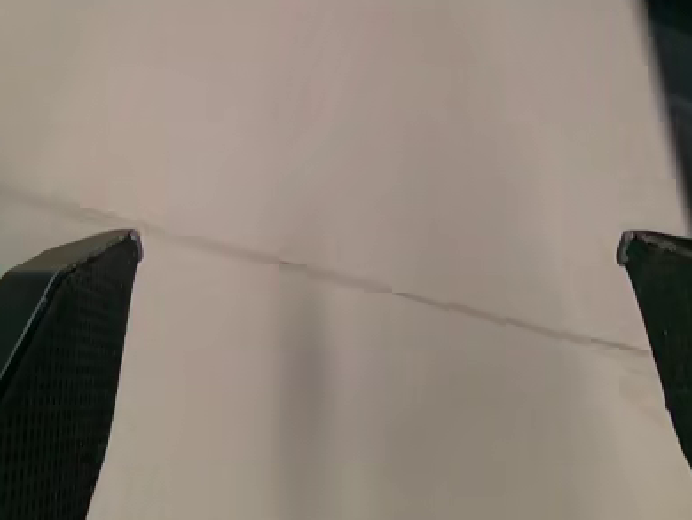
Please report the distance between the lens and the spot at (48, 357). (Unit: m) About 0.067 m
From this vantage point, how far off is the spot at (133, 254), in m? About 0.097 m
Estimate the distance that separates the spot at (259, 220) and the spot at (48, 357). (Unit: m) About 0.201 m
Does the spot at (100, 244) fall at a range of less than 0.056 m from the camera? No
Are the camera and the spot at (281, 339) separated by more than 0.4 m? No
